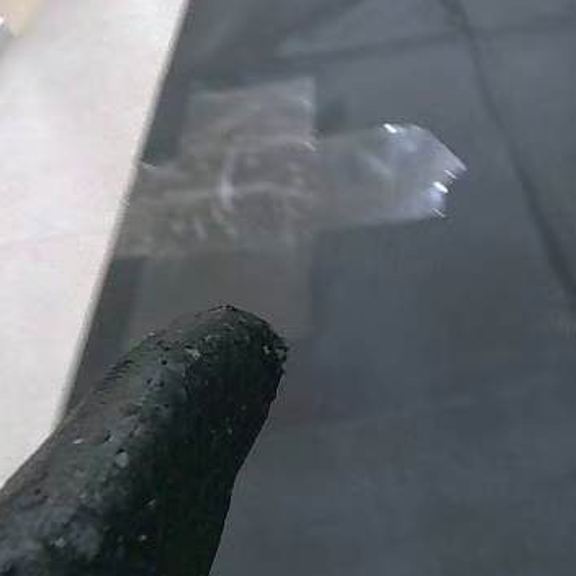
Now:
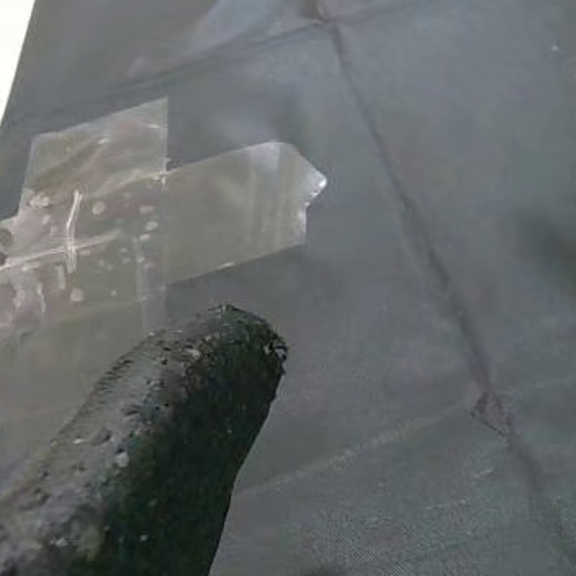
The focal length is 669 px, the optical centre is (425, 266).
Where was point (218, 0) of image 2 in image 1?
[363, 1]
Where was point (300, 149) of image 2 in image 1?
[438, 136]
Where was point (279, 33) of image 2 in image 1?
[420, 35]
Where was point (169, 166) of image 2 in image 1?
[315, 135]
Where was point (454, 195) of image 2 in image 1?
out of view
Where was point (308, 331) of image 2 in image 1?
[443, 287]
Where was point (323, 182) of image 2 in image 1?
[461, 167]
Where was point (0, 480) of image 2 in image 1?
hidden
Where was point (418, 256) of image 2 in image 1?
[546, 237]
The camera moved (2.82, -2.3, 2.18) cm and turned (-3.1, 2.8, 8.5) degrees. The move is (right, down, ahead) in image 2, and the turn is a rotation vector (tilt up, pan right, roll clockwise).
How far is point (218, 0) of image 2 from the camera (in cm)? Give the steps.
Match in image 1: (363, 1)
Lens distortion: small
Corrected for the turn = (363, 1) rotated by (3.1, -2.8, -8.5) degrees = (286, -29)
Shift in x = 286 - 218 = 68 px
Pixels from centre = 286 - 425 = -139 px
Depth = (focal length * move right - pixels from centre * move ahead) / shift = (669 * 2.82 - (-139) * 2.18) / 68 = (1886.58 - (-303.02)) / 68 = 2189.6 / 68 = 32.2 cm
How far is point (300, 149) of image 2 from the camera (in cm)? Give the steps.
Match in image 1: (438, 136)
Lens distortion: small
Corrected for the turn = (438, 136) rotated by (3.1, -2.8, -8.5) degrees = (383, 100)
Shift in x = 383 - 300 = 83 px
Pixels from centre = 383 - 425 = -42 px
Depth = (focal length * move right - pixels from centre * move ahead) / shift = (669 * 2.82 - (-42) * 2.18) / 83 = (1886.58 - (-91.56)) / 83 = 1978.14 / 83 = 23.8 cm
